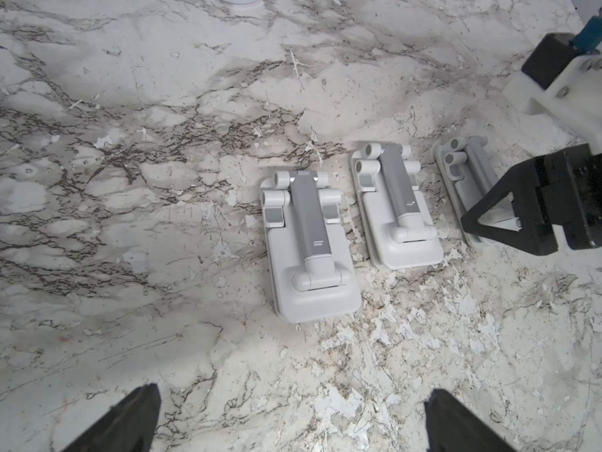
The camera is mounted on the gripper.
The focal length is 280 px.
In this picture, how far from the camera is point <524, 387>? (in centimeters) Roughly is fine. 27
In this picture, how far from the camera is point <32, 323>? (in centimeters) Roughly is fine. 16
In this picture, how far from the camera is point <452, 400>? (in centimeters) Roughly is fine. 9
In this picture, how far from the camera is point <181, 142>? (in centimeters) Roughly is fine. 23
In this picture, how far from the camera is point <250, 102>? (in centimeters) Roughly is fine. 26
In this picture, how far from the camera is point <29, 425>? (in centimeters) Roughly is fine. 15
